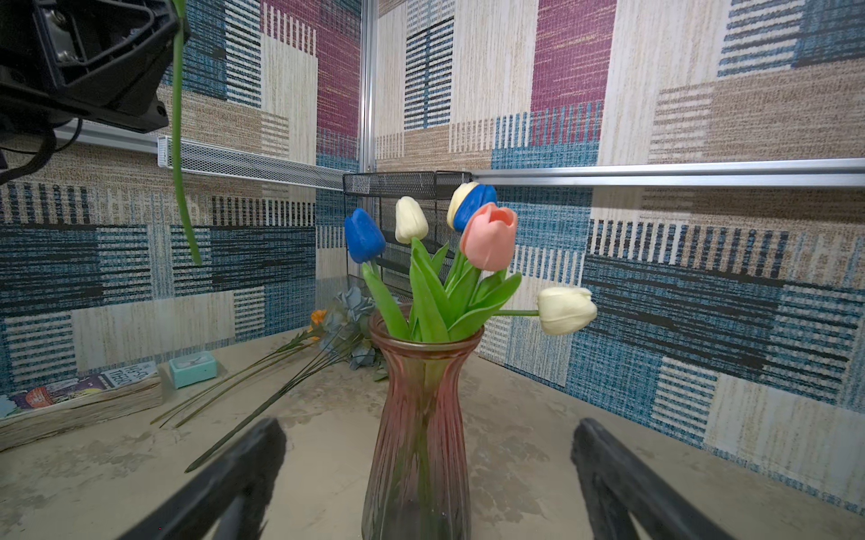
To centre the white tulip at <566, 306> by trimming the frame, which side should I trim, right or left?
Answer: left
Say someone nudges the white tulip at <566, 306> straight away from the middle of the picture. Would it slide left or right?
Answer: right
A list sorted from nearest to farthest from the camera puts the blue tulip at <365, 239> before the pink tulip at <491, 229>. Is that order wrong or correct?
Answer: wrong
